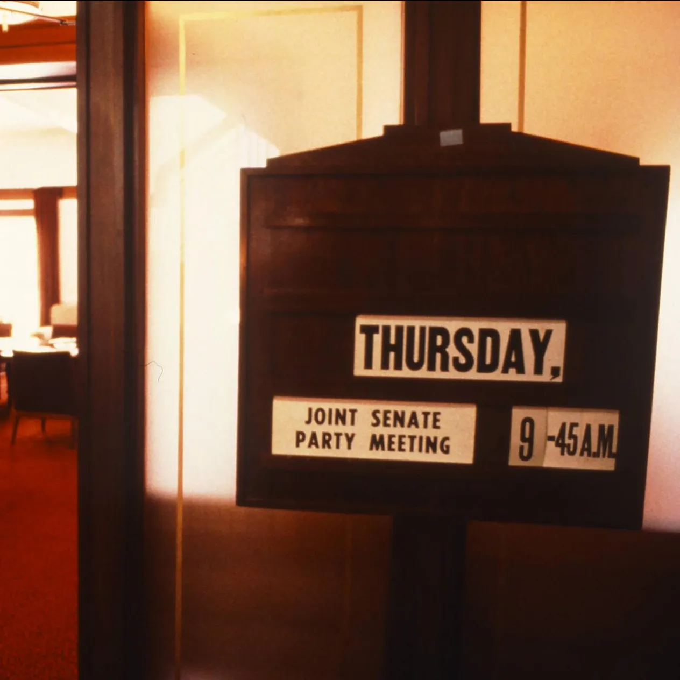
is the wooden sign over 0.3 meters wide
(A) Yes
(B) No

(A) Yes

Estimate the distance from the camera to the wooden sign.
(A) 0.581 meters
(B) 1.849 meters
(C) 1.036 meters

(C) 1.036 meters

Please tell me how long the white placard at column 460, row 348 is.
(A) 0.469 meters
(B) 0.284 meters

(B) 0.284 meters

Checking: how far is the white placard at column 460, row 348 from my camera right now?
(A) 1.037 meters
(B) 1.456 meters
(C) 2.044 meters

(A) 1.037 meters

